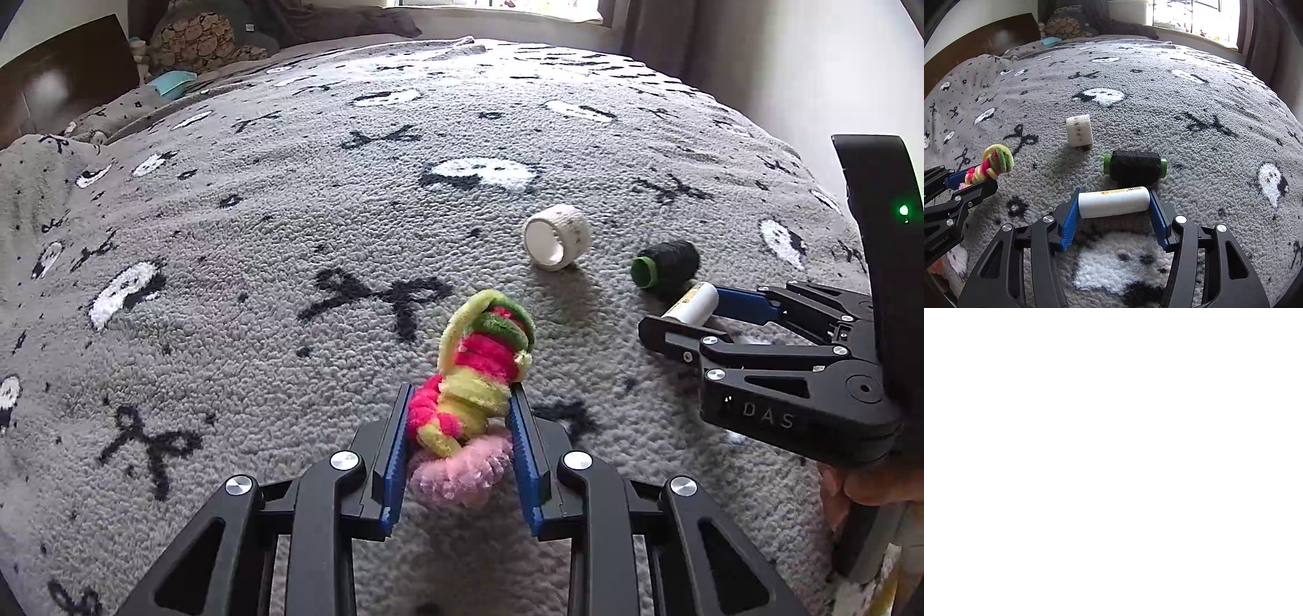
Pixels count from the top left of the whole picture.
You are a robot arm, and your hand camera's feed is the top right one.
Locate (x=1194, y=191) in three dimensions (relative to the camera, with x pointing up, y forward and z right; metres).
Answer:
(-0.034, 0.119, 0.076)

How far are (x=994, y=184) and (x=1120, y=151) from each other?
0.423 ft

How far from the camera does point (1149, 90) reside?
0.786ft

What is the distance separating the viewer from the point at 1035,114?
222 millimetres

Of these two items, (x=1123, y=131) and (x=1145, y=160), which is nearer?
(x=1145, y=160)

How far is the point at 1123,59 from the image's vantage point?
370 mm

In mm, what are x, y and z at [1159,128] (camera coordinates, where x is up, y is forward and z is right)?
(34, 174, 58)

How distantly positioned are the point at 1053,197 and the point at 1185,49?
3.184ft

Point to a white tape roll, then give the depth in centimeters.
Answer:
(1079, 132), 14.5 centimeters

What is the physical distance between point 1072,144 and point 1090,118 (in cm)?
6.1

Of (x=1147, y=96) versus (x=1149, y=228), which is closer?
(x=1149, y=228)

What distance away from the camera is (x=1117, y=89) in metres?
0.247

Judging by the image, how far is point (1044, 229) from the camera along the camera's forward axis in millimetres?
66

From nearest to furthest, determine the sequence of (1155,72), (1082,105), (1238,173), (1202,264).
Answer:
(1202,264), (1238,173), (1082,105), (1155,72)

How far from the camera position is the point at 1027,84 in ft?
1.111

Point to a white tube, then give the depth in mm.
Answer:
(1113,201), 102 mm

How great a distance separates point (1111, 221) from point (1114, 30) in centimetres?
150.3

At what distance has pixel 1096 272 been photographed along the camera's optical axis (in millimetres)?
83

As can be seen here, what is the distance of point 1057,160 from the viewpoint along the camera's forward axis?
15.4cm
